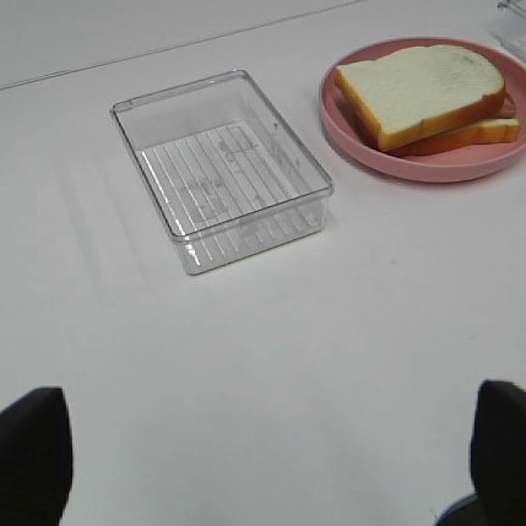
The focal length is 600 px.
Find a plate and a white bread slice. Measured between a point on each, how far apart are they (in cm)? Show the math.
Plate: pixel (470, 162), depth ≈ 54.8 cm
White bread slice: pixel (410, 95), depth ≈ 54.1 cm
Gap across the image ≈ 8.1 cm
Depth gap = 54.8 - 54.1 = 0.7 cm
Total distance = √(gap across the image² + depth gap²) = √(8.1² + 0.7²) = 8.1 cm
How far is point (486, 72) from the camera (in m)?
0.553
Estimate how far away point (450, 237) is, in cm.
49.4
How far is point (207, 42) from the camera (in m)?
0.716
